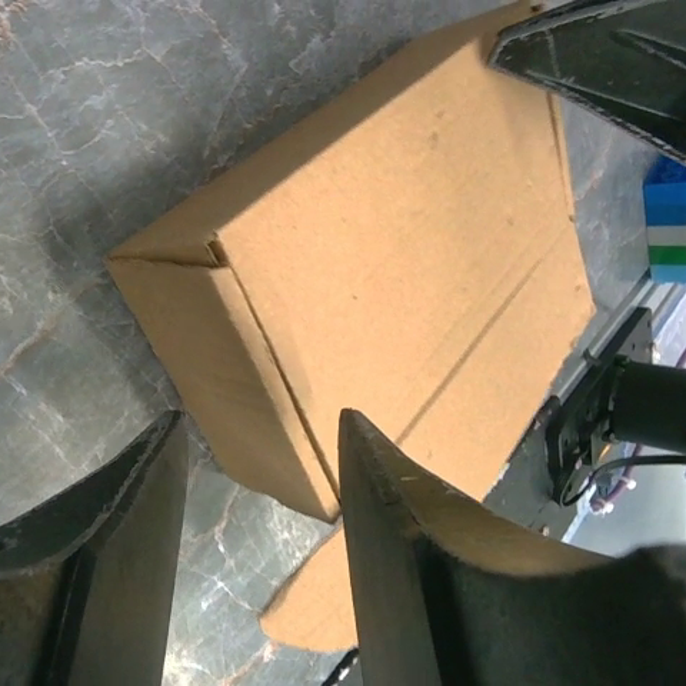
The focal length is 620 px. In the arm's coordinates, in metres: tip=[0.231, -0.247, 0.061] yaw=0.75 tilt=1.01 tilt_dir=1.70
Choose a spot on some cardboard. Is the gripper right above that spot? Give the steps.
Cardboard: pixel (358, 279)
Where the gripper would land: (138, 389)
Error right in the image ≈ 0.039 m
Error up in the image ≈ 0.033 m
Image right, in the arm's axes = (cos(yaw), sin(yaw)) = (cos(0.75), sin(0.75)) = (0.732, 0.682)
Image up, in the arm's axes = (-sin(yaw), cos(yaw)) = (-0.682, 0.732)
Move = error right · image right + error up · image up = 0.039 · (0.732, 0.682) + 0.033 · (-0.682, 0.732) = (0.006, 0.051) m
Goal = tip + move = (0.231, -0.247) + (0.006, 0.051) = (0.237, -0.196) m
Distance to move = √(0.006² + 0.051²) = 0.051 m
Lined up (within 0.02 m)? 0.051 ≥ 0.02, so no
